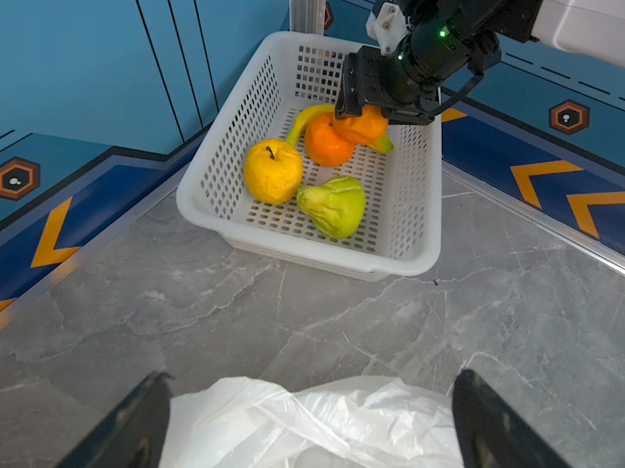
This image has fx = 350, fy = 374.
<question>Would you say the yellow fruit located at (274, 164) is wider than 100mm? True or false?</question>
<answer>false</answer>
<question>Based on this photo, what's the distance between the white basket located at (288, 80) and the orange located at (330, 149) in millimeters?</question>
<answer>about 164mm</answer>
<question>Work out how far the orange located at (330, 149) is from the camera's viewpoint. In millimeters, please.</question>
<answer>about 479mm</answer>
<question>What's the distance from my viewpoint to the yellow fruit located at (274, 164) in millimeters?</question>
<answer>about 423mm</answer>
